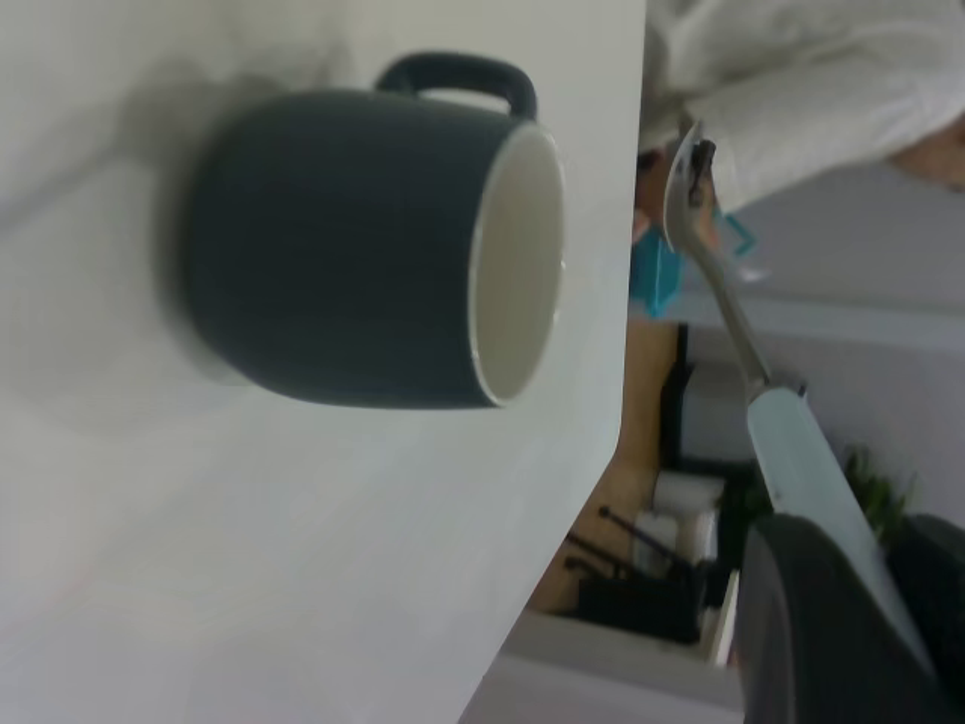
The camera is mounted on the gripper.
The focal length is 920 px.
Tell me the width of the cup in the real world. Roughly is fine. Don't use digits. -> one hundred eighteen millimetres
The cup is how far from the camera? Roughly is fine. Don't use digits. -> two hundred thirty-eight millimetres
